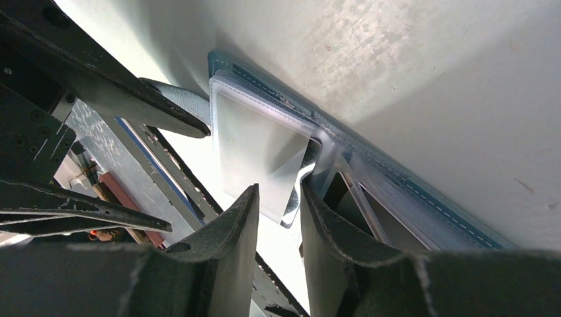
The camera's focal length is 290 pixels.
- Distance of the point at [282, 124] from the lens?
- approximately 12.1cm
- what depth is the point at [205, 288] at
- approximately 4.9cm
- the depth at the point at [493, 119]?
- approximately 7.4cm
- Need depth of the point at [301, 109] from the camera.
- approximately 11.5cm
